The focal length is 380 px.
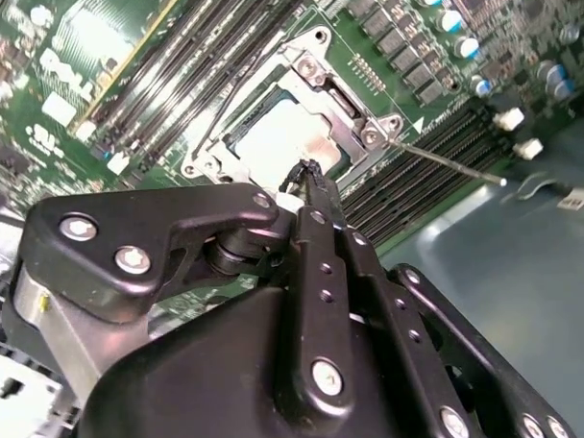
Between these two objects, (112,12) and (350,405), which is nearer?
(350,405)

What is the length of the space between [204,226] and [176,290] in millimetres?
20

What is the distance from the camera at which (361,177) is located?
20.9 cm

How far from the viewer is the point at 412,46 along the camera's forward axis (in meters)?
0.174

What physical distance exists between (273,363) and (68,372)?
1.49 inches

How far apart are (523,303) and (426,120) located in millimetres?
97

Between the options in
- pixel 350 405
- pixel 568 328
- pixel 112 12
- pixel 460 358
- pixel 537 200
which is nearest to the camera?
pixel 350 405

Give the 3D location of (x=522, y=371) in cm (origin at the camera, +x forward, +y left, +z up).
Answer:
(14.3, -8.7, -5.7)

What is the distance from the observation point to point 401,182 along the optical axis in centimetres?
21.0

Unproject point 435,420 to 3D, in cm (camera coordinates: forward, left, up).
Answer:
(6.5, -2.5, -3.4)

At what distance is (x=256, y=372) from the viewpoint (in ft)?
0.221

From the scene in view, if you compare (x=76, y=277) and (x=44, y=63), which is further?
(x=44, y=63)

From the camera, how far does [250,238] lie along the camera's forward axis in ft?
0.357

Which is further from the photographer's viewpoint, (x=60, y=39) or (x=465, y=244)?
(x=465, y=244)

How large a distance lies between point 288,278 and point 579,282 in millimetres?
125

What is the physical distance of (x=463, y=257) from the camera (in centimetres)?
19.9

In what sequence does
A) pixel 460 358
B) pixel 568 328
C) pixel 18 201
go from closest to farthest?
1. pixel 460 358
2. pixel 568 328
3. pixel 18 201

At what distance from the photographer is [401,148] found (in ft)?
0.662

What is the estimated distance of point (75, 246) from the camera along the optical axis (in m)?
0.066

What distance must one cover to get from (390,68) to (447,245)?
100 millimetres

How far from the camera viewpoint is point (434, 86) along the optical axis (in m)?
0.179

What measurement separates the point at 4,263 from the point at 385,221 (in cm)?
25.5

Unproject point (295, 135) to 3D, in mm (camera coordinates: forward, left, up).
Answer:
(190, -2, 41)
